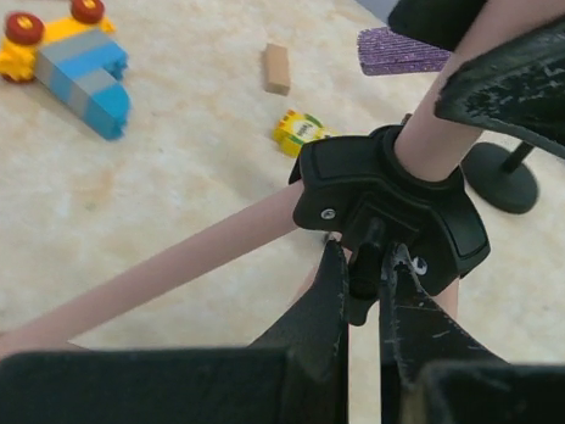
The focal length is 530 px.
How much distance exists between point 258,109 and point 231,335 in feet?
0.873

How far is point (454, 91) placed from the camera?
109mm

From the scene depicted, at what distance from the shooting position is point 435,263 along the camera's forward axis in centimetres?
14.9

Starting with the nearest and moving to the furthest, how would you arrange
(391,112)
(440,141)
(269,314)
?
1. (440,141)
2. (269,314)
3. (391,112)

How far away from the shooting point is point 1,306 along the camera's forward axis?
37.5cm

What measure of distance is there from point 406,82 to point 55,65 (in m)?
0.439

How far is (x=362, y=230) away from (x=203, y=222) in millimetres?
324

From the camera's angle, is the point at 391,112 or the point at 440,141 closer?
the point at 440,141

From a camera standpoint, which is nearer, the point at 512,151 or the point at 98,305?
the point at 98,305

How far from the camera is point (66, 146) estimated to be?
47.0 cm

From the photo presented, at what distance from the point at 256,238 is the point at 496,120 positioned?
84 millimetres

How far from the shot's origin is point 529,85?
0.110m

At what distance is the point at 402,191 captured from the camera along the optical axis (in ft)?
0.475

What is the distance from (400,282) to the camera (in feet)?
0.361

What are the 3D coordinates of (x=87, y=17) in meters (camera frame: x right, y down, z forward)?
(-0.173, -0.175, 0.497)

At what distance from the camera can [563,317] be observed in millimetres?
522

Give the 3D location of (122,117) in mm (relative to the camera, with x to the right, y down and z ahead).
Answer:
(-134, -81, 472)

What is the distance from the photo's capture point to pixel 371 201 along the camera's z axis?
14.7 cm

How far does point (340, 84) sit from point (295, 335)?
605 mm

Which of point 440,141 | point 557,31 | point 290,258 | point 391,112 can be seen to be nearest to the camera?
point 557,31

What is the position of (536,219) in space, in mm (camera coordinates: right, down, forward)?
(313, 11, 610)

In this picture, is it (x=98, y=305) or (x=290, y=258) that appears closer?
(x=98, y=305)

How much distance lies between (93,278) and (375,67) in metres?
0.258
